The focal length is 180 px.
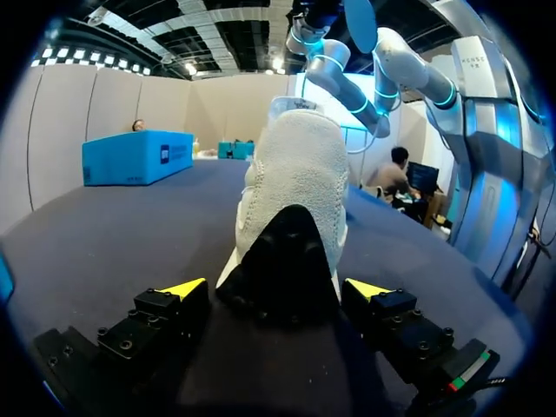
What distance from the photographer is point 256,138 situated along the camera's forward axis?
225.7 cm

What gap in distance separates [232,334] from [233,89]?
8.849 ft

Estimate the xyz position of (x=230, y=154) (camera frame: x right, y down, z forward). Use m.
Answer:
(-0.443, -0.567, 1.675)

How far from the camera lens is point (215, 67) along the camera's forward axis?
4.28 m

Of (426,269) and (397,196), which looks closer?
(426,269)

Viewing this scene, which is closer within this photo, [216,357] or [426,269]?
[216,357]

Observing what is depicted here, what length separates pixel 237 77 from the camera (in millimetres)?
1987

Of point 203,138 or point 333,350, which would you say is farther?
point 203,138

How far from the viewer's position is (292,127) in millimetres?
76

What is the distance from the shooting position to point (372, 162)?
1893mm

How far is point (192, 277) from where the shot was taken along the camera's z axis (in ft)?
0.44

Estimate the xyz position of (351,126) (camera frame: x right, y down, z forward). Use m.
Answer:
(0.760, -0.879, 1.610)

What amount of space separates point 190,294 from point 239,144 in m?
1.75

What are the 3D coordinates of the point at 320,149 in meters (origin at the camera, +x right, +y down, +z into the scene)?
(0.019, -0.027, 0.075)

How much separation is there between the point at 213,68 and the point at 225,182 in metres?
6.24

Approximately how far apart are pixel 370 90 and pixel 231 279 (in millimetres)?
2030

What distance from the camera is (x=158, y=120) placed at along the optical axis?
1.94 m

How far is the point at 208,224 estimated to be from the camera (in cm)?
23.1

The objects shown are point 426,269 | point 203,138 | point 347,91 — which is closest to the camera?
point 426,269

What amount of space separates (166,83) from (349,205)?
2.85m

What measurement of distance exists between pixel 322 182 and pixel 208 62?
6.51 m

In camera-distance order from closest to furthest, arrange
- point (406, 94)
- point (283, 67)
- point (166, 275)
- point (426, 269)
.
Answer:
1. point (166, 275)
2. point (426, 269)
3. point (406, 94)
4. point (283, 67)

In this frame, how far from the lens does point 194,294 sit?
83 millimetres
